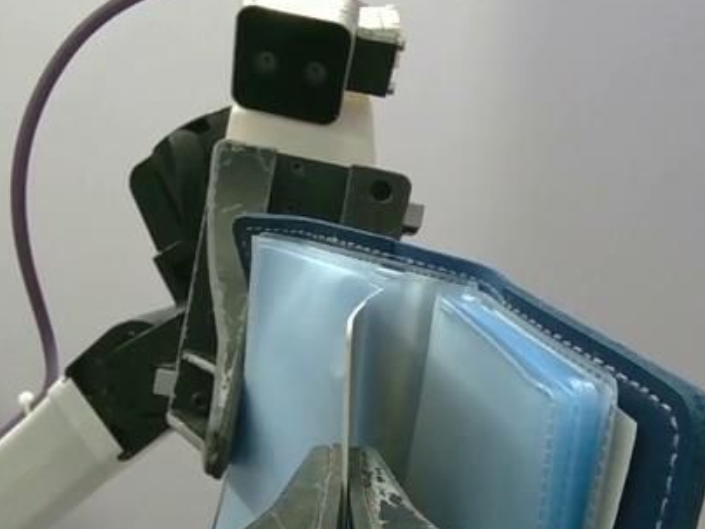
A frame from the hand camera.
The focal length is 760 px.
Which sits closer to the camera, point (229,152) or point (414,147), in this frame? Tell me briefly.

It's point (229,152).

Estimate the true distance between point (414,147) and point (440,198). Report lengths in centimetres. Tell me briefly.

Roughly 5.7 cm in a straight line.

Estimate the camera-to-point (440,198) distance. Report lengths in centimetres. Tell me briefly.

Looks like 76.7 cm.

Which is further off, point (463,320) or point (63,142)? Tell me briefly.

Point (63,142) is farther.

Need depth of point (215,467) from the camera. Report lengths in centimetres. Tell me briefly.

Somewhere near 19.3 cm.

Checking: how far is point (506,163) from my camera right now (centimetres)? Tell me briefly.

It's 77.3 cm away.

